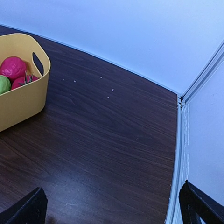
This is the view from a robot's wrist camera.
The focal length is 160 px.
Question: left or right of the jaws: the basket at (6, 112)
Answer: Going by the photo, left.

Question: How far away does the basket at (6, 112) sit from the point where this was shot in cm? No need to be exact.
Answer: 24 cm from the camera.

